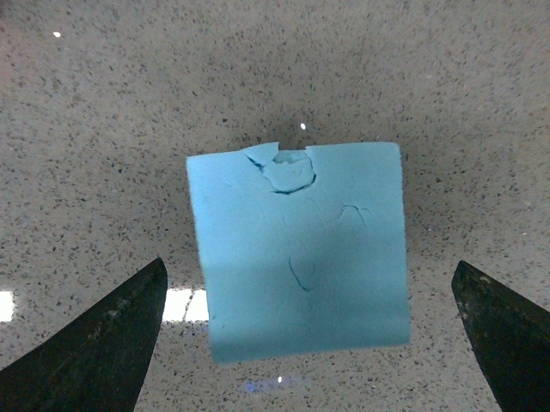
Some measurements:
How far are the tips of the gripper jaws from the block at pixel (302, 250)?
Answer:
It's 1.2cm.
